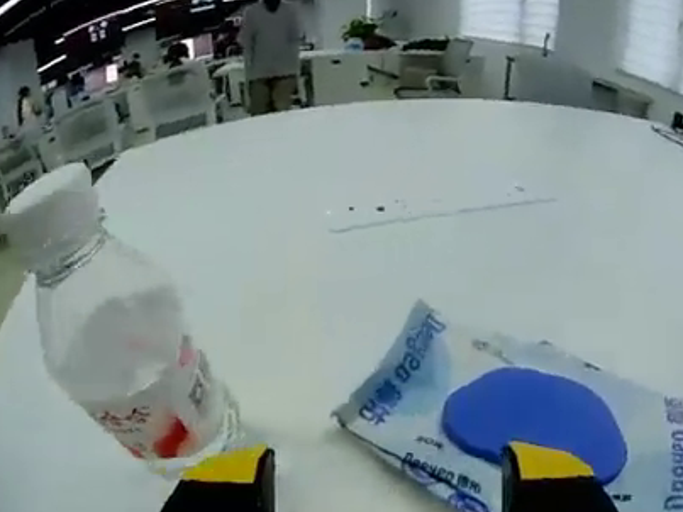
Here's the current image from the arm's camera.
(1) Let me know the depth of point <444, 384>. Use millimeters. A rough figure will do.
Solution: Roughly 200 mm.
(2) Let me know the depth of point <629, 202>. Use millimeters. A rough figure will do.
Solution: Roughly 409 mm.
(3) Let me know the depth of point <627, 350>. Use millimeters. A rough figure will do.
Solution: Roughly 211 mm.
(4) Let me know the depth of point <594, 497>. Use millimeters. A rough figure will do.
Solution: Roughly 56 mm.
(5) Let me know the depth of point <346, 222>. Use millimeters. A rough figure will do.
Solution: Roughly 383 mm.
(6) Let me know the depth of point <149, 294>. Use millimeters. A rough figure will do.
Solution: Roughly 108 mm.
